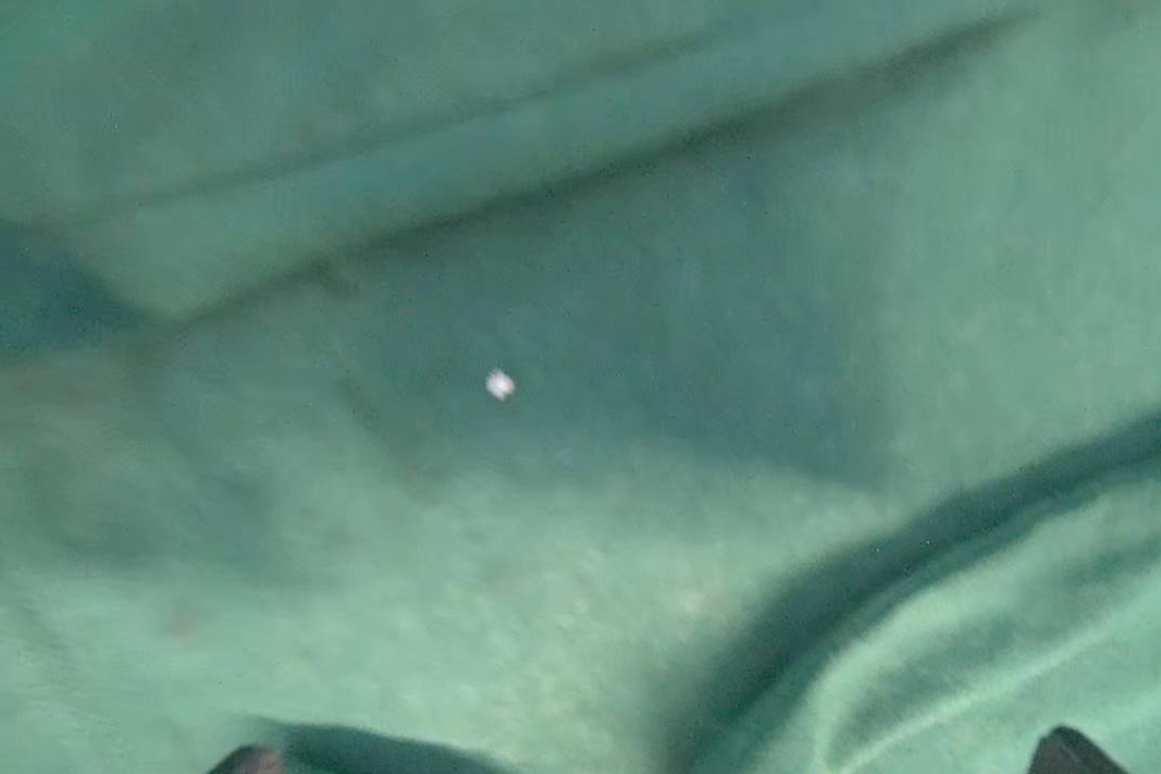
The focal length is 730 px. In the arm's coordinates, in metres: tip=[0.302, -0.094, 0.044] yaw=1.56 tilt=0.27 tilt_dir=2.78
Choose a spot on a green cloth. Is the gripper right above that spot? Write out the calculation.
Green cloth: pixel (1003, 78)
Going straight down, the gripper lands at: (618, 576)
Error right in the picture: about 0.059 m
Error up in the picture: about 0.079 m
Picture right, in the arm's axes = (cos(yaw), sin(yaw)) = (cos(1.56), sin(1.56)) = (0.011, 1.000)
Picture up, in the arm's axes = (-sin(yaw), cos(yaw)) = (-1.000, 0.011)
Move = error right * picture right + error up * picture up = 0.059 * (0.011, 1.000) + 0.079 * (-1.000, 0.011) = (-0.078, 0.060) m
Target = tip + move = (0.302, -0.094) + (-0.078, 0.060) = (0.224, -0.034) m
Distance to move = sqrt((-0.078)^2 + 0.060^2) = 0.098 m
Lined up (within 0.02 m)? 0.098 >= 0.02, so no
